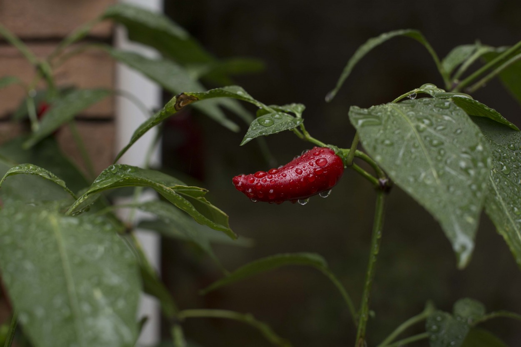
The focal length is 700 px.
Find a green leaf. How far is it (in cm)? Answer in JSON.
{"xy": [432, 160], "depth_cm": 21.5}
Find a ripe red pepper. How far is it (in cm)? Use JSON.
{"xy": [294, 178], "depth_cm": 26.8}
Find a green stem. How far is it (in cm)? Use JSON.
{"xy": [371, 268], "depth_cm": 29.5}
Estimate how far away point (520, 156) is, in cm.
26.4
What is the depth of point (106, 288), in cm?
20.7
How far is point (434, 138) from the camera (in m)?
0.22
